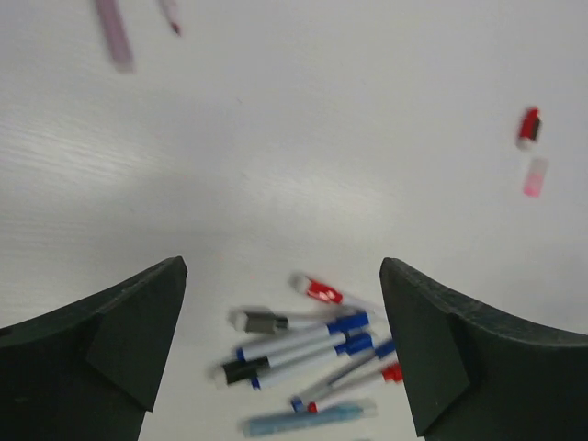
the cap ahead of fingertips along the gripper's axis: 216mm
the cap side relative to gripper (left/right): Right
